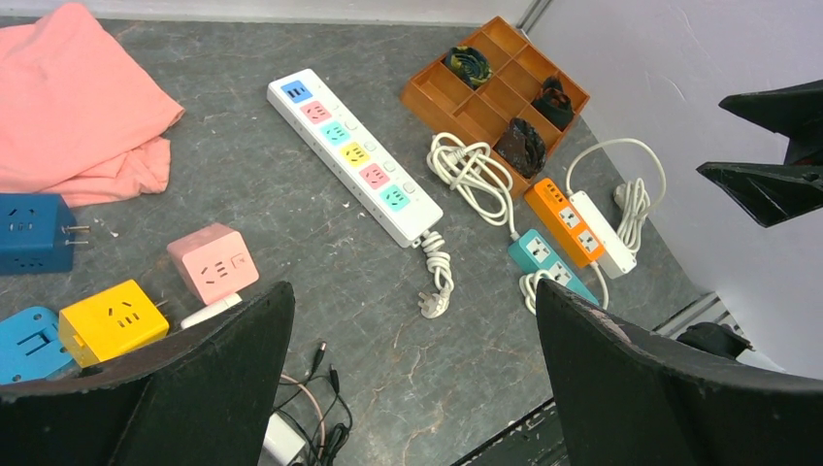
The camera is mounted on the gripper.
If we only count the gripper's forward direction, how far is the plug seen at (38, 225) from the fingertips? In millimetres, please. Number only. 166
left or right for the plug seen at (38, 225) left
